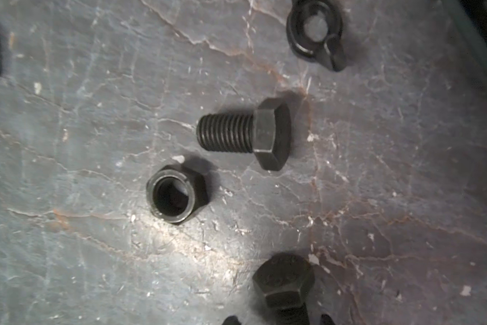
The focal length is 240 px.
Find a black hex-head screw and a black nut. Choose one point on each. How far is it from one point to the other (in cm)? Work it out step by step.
Black hex-head screw: pixel (284, 278), depth ≈ 9.7 cm
Black nut: pixel (175, 189), depth ≈ 10.4 cm
Gap in the image plane ≈ 5.7 cm
Depth gap = 10.4 - 9.7 = 0.7 cm
Straight-line distance = √(gap in the image plane² + depth gap²) = √(5.7² + 0.7²) = 5.7 cm
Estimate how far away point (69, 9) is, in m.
0.104
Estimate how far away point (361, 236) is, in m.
0.104
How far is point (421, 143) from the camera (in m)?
0.097
